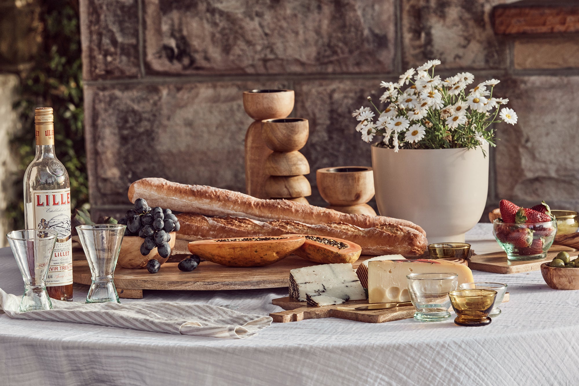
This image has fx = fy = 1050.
Prompt: For the log: distance between the ceramic planter pot @ (433,188) and the lillet bottle @ (49,202) (m)?
Response: 0.68

Prompt: Give an estimate of the overall length of the lillet bottle. In m, please.
Response: 0.29

Prompt: Check the length of the daisy bunch @ (433,111). In m, please.
Response: 0.29

Prompt: Along whichever side is longest, how long is the papaya half @ (246,249) (m)?
Response: 0.18

